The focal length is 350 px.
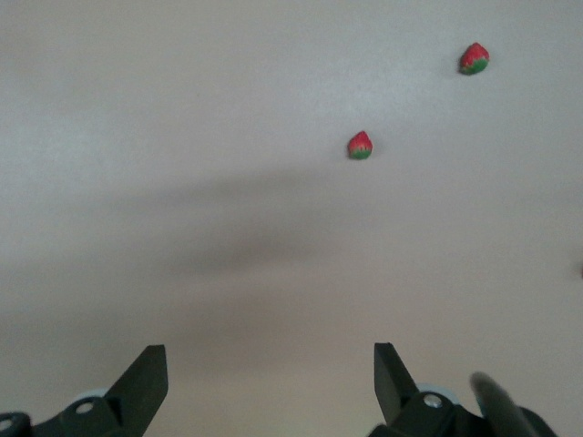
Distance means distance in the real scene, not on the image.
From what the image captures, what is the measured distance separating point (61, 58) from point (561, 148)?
2.316ft

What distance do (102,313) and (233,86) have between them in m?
0.43

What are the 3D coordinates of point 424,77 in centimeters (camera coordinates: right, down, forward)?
(17.6, -19.1, 47.0)

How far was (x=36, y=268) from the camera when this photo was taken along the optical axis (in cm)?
57.1

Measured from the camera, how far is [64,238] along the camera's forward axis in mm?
555

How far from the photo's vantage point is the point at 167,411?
2.057 feet

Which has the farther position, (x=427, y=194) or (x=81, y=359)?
(x=81, y=359)

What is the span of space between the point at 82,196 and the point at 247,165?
261 millimetres

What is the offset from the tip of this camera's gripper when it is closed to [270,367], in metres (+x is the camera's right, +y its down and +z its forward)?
(-0.029, 0.189, 0.429)

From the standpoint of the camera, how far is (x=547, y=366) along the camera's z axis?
0.57 metres

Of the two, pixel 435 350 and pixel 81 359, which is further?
pixel 81 359

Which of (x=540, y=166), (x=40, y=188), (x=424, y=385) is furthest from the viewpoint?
(x=424, y=385)

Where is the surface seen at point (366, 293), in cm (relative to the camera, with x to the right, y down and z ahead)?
(11.4, 11.5, 55.1)

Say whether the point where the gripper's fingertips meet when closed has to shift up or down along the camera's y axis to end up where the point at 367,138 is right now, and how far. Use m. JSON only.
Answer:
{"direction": "up", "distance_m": 0.170}

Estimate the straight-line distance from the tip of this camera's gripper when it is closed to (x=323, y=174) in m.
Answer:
0.37

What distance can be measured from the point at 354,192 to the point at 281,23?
0.818 ft

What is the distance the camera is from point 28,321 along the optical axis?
0.60 metres

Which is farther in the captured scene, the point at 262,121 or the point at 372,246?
the point at 372,246

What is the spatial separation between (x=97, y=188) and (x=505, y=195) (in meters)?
0.60

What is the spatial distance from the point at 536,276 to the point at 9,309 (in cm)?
85.8

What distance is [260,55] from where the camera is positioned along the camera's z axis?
1.554 feet

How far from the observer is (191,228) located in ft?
1.77

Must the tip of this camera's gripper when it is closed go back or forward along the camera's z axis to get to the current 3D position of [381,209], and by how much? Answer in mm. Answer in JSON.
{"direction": "forward", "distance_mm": 354}

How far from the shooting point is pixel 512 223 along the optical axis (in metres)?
0.51

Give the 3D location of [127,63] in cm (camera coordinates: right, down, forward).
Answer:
(-23.1, -21.8, 48.5)

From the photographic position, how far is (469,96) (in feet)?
1.55

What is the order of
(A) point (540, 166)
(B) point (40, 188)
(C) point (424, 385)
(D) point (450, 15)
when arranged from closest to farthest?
(D) point (450, 15) < (A) point (540, 166) < (B) point (40, 188) < (C) point (424, 385)
